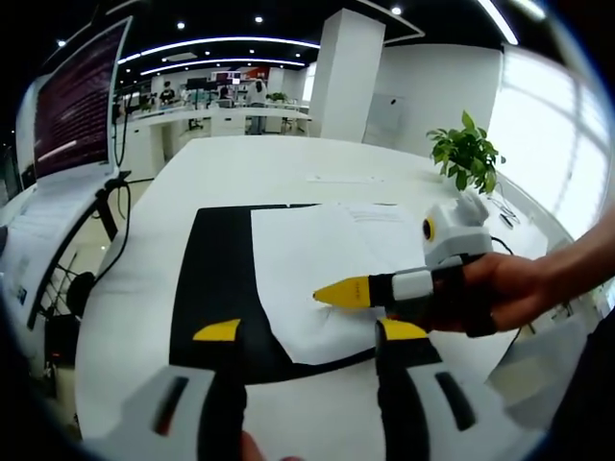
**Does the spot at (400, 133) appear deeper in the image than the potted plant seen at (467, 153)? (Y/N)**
Y

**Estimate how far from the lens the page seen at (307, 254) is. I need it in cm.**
About 30.5cm

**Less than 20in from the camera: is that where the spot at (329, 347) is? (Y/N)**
Y

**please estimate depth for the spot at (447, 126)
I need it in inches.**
About 77.3in

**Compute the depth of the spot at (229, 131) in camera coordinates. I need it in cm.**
About 195.1cm

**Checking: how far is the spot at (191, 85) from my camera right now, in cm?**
About 351.0cm

